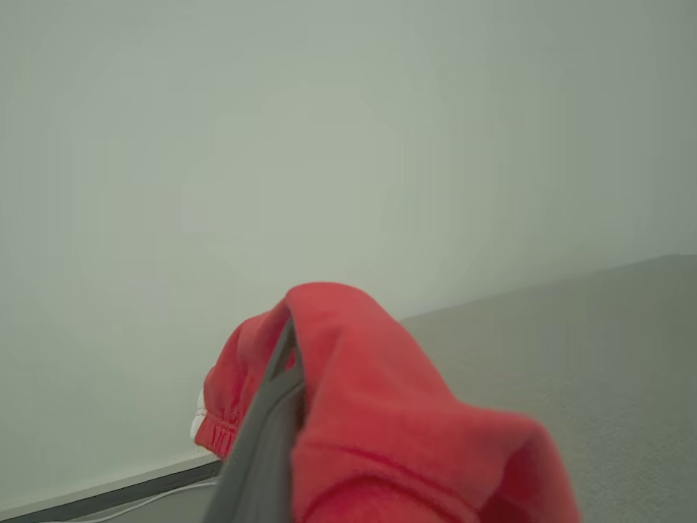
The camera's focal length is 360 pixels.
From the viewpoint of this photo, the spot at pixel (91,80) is 0.533 metres away.
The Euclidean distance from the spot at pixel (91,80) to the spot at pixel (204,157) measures 0.200 metres.
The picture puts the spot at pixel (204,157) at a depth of 0.619 metres.
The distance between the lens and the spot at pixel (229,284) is 0.685 metres.
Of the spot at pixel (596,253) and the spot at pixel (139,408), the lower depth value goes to the spot at pixel (139,408).
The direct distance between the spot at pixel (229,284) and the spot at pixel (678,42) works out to 1.066 metres.
